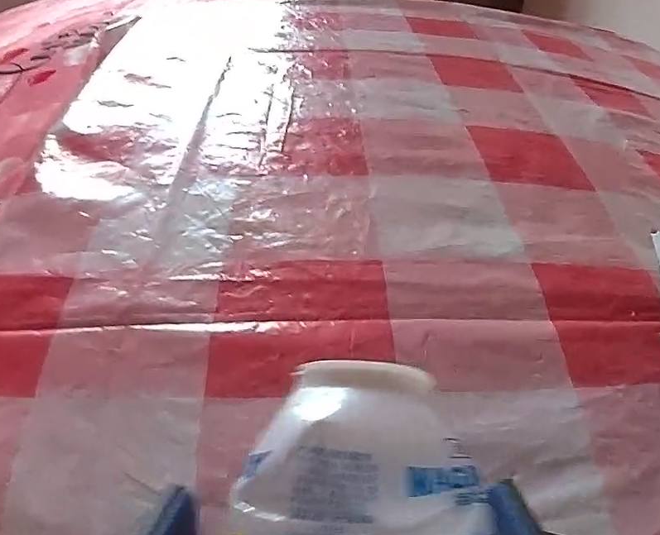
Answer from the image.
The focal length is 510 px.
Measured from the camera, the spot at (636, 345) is 155 mm away.
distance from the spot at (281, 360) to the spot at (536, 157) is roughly 174 mm
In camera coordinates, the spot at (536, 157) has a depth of 242 mm.
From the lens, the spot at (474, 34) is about 395 mm away.
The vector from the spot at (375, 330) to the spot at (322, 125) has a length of 135 mm.
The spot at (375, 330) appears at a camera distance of 156 mm.
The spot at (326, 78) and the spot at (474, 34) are 178 mm apart.
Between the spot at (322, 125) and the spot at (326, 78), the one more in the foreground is the spot at (322, 125).
